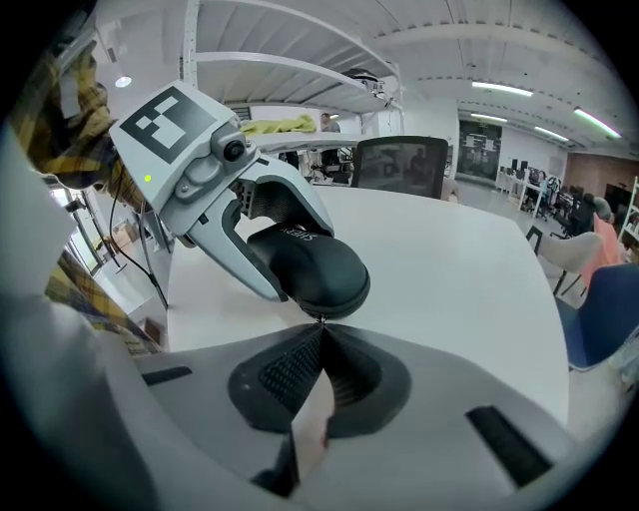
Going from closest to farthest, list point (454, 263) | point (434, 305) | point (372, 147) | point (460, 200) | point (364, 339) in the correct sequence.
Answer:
point (364, 339), point (434, 305), point (454, 263), point (372, 147), point (460, 200)

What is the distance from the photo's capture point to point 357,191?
50.7 cm

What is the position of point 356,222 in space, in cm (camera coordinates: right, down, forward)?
(7.0, -6.0, 30.7)

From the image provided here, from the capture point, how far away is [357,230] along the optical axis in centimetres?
27.8

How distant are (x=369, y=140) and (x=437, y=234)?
0.778 metres

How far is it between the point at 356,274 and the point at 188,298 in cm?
22.5

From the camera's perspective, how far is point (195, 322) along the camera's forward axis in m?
0.132

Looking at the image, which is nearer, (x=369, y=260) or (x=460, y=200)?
(x=369, y=260)

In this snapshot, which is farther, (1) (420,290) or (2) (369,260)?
(2) (369,260)

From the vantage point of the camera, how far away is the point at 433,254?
0.195m

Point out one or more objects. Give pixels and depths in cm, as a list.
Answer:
- case (310, 268): 11.3 cm

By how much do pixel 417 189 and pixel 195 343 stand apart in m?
0.849

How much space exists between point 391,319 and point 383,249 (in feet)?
0.388

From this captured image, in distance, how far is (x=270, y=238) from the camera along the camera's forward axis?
151 mm

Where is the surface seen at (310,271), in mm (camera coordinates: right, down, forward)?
(-10, 16, 112)

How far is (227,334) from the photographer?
123 millimetres

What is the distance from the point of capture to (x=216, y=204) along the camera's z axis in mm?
99

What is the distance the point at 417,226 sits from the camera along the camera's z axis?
266 millimetres
